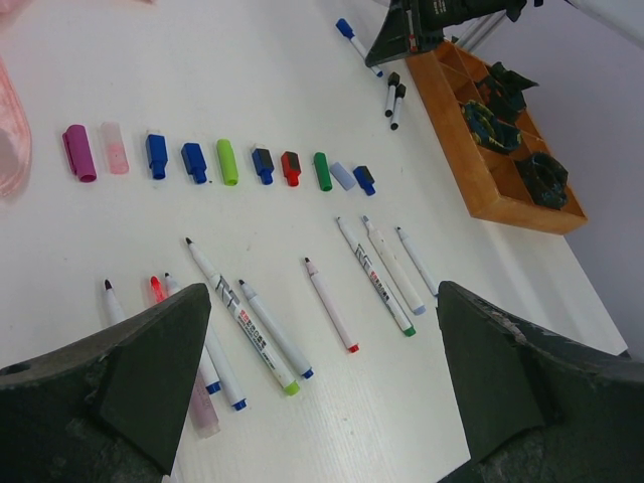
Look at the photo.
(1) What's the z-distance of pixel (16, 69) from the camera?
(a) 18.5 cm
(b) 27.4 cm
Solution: b
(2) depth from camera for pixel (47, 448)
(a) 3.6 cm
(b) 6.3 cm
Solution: b
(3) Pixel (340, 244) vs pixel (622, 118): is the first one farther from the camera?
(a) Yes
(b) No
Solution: b
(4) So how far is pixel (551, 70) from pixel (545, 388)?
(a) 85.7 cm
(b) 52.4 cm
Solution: a
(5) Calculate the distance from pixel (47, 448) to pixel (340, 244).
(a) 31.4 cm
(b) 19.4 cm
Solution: a
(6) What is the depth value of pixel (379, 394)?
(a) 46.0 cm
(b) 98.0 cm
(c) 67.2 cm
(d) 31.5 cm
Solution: d
